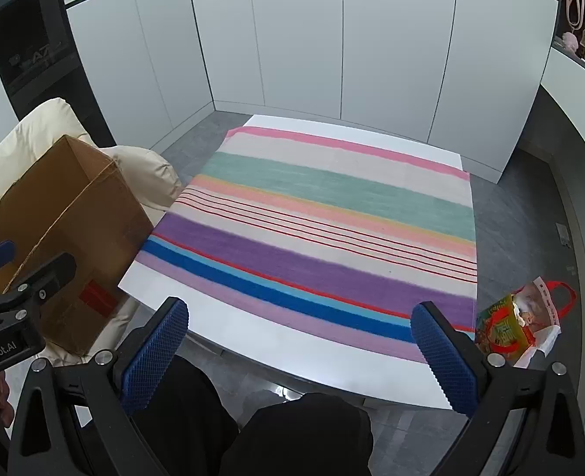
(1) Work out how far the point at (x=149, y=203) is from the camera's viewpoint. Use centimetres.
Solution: 55 cm
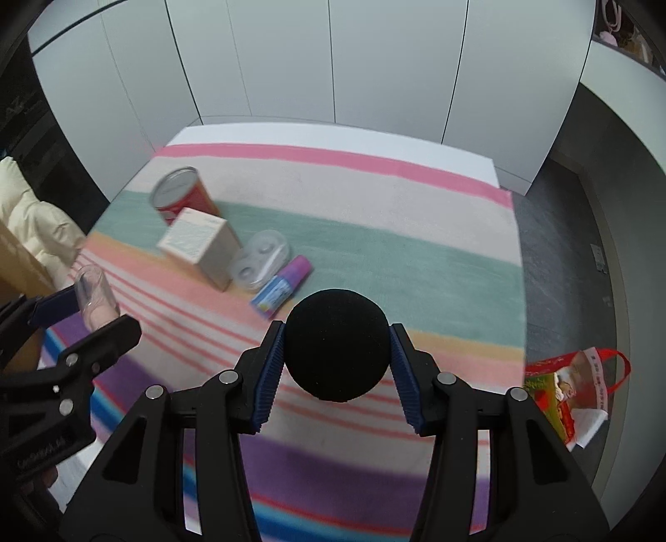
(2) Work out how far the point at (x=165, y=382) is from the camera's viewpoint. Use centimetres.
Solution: 17 cm
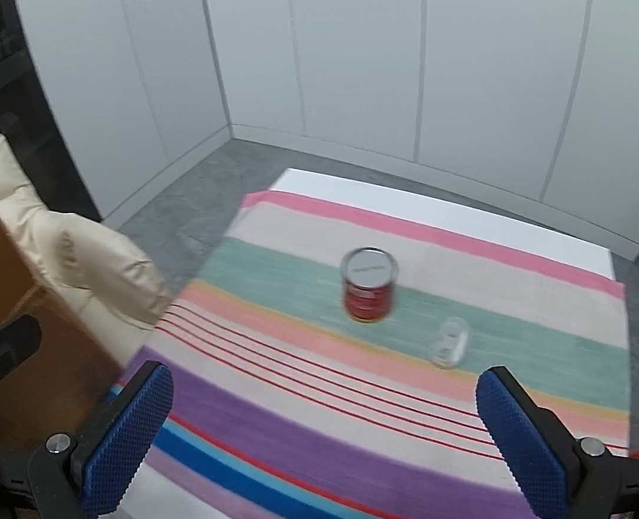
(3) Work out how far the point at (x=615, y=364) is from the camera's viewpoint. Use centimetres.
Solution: 31 cm
